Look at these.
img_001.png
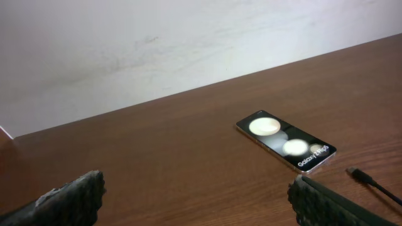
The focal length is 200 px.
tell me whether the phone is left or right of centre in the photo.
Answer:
right
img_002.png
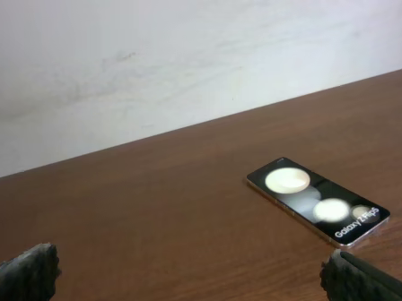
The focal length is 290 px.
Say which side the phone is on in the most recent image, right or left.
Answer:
right
